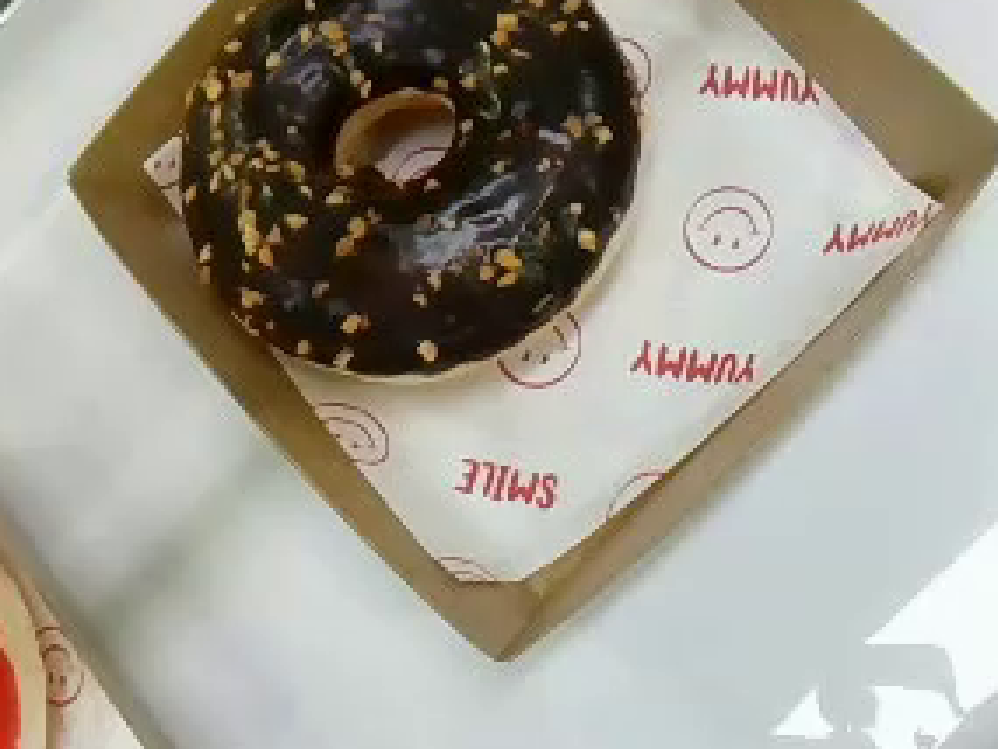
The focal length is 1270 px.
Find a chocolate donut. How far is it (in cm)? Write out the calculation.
Pixel: (365, 274)
Opposite edges: (183, 154), (635, 154)
Size in the image = 635 − 183 = 452 px
Physical size ≈ 9.1 cm
Depth = focal length × physical size ÷ size in the image = 1270 × 9.1 ÷ 452 = 25.6 cm
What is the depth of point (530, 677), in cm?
24.5
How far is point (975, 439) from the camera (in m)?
0.239
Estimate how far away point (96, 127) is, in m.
0.281
